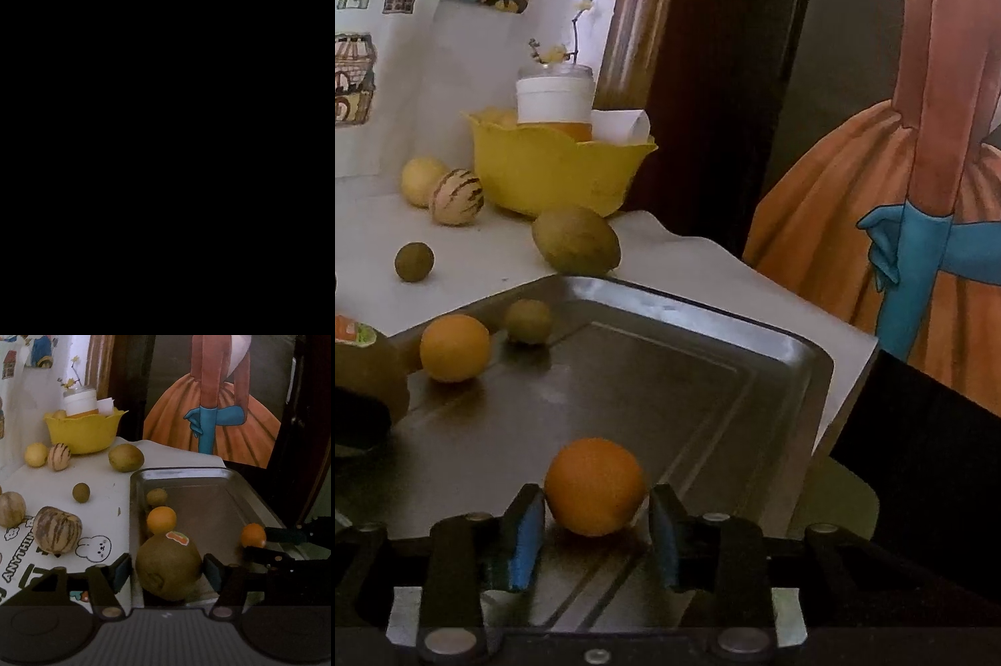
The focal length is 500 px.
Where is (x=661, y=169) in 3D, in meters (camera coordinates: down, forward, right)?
(-0.226, 0.667, -0.005)

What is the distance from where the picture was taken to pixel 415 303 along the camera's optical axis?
0.945 ft

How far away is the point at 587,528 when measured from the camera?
14.1 centimetres

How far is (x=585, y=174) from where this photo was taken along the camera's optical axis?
462 millimetres

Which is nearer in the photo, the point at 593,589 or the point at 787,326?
the point at 593,589

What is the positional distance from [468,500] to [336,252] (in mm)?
279

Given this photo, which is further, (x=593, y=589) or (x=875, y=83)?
(x=875, y=83)

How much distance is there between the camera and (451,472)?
175 millimetres

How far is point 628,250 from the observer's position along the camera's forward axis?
1.582ft

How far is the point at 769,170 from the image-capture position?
0.736 m

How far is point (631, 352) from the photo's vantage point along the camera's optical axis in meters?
0.293

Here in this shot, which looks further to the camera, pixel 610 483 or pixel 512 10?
pixel 512 10

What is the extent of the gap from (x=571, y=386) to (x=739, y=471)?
0.095 meters

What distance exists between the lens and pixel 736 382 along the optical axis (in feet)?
0.936

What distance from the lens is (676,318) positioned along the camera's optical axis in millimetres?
341

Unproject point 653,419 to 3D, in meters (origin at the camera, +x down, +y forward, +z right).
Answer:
(0.042, 0.240, -0.007)

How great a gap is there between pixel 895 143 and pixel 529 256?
0.536 meters

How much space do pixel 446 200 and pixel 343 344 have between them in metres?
0.304

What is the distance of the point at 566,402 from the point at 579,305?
0.116m

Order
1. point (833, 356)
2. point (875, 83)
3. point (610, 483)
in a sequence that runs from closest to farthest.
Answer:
point (610, 483)
point (833, 356)
point (875, 83)

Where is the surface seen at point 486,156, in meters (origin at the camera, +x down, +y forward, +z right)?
(-0.184, 0.462, -0.179)

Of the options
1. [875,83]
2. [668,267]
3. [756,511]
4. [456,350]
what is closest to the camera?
[756,511]

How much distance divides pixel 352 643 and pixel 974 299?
29.62 inches
